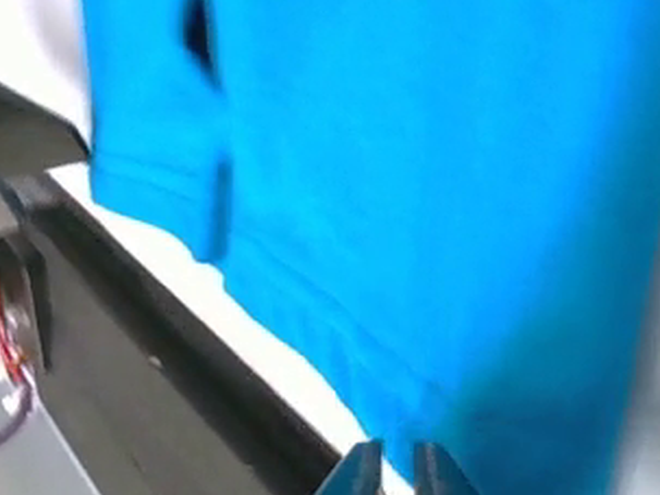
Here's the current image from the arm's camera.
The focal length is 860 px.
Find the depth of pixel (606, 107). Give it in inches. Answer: about 5.3 inches
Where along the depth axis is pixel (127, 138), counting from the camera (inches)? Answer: about 11.1 inches
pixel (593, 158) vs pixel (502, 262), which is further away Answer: pixel (502, 262)
